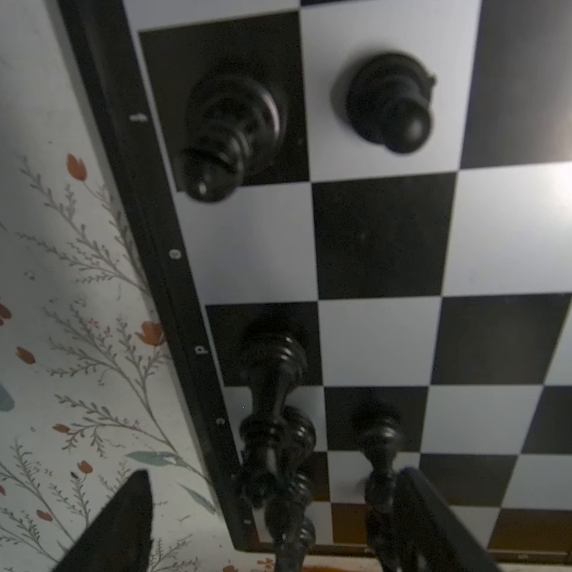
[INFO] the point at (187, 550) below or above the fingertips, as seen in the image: below
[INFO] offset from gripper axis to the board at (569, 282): right: 7.4 cm and up: 4.1 cm
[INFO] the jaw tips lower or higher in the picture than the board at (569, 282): lower
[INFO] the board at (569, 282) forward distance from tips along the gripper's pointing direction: 2.3 cm
